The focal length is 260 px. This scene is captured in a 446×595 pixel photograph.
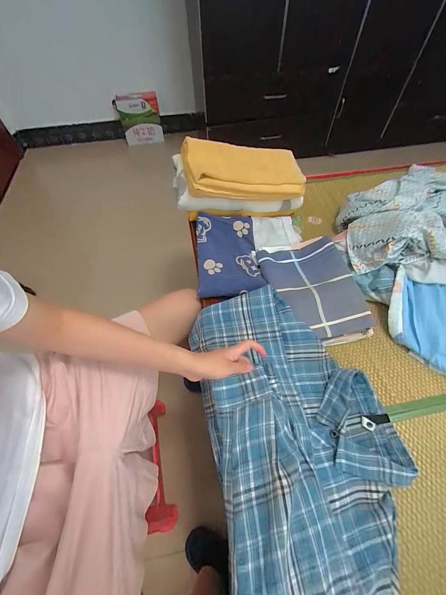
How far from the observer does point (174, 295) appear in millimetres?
592

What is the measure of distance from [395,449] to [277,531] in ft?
0.859

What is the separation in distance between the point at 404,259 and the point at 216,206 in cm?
46.9

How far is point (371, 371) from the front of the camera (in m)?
0.537

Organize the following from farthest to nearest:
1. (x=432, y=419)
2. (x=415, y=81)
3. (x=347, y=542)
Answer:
(x=415, y=81), (x=432, y=419), (x=347, y=542)

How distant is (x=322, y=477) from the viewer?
0.418m

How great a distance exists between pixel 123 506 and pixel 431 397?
0.576m

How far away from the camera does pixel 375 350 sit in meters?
0.562

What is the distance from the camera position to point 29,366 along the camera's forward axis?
0.412 meters

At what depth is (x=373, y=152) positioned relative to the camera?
1.791 meters

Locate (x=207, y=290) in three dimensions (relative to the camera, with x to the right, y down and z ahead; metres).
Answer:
(-0.035, -0.017, 0.588)

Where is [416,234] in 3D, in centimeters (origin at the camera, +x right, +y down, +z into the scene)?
(40.5, -13.2, 54.1)

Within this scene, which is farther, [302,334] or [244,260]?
[244,260]

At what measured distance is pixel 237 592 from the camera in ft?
0.984

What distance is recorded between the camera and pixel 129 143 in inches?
73.94

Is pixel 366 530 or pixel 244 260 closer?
pixel 366 530

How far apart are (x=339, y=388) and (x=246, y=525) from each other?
275mm

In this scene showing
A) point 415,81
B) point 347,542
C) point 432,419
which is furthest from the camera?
point 415,81

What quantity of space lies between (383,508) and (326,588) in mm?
160

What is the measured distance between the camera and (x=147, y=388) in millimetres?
466

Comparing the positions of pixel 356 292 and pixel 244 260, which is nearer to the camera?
pixel 356 292

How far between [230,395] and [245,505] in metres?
0.145

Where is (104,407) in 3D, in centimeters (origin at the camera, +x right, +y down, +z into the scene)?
(-19.4, 18.0, 42.3)
